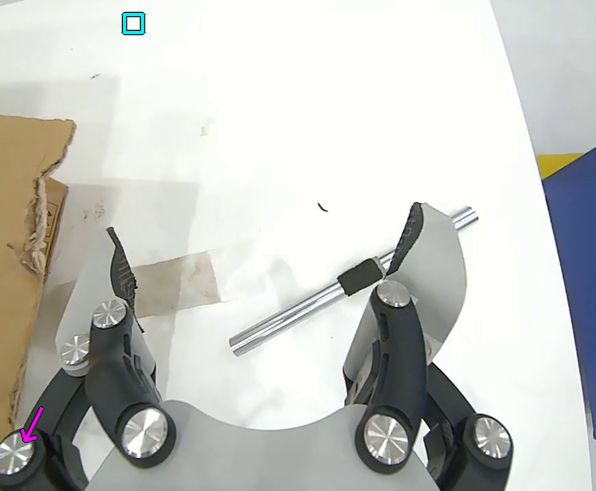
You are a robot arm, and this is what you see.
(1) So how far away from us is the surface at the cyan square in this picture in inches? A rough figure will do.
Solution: 14 inches
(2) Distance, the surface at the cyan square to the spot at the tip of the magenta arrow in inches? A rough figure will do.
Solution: 17 inches
